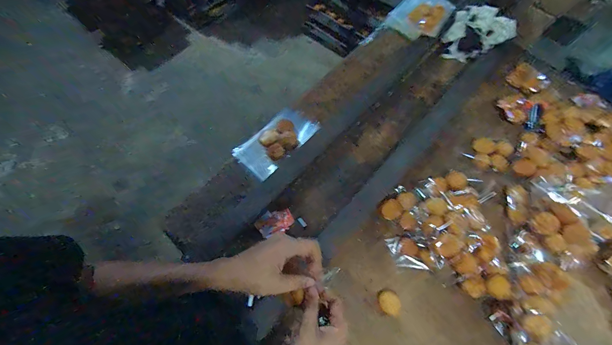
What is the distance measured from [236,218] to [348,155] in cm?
33.5

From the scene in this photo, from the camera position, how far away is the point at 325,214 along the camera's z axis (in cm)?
69.0

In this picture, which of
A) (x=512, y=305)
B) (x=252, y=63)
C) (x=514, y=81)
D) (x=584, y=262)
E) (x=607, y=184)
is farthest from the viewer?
(x=252, y=63)

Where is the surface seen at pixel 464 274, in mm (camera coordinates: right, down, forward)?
(352, 226, 606)

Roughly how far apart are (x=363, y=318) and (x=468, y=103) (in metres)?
0.692

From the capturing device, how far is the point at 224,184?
730 mm

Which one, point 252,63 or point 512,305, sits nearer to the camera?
point 512,305

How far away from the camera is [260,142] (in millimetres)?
743

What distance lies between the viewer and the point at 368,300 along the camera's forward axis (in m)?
0.619

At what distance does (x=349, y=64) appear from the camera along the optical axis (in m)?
0.863

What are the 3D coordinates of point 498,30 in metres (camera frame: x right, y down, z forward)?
(0.621, -0.456, 0.881)

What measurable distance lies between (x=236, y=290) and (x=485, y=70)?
3.181 feet

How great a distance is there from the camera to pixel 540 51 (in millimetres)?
1594

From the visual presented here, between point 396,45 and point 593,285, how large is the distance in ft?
2.700

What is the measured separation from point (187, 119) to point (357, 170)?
0.495 m

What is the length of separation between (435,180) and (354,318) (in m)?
0.401

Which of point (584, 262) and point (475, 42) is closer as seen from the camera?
point (584, 262)

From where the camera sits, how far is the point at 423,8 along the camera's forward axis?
35.54 inches

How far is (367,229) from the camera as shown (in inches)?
26.65

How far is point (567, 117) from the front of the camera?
2.538 feet

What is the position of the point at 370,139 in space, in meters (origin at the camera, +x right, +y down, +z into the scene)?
(0.179, -0.092, 0.762)

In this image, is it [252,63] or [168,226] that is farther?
[252,63]

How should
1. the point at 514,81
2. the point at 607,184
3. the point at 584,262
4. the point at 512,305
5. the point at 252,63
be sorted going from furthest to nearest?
the point at 252,63
the point at 514,81
the point at 607,184
the point at 584,262
the point at 512,305
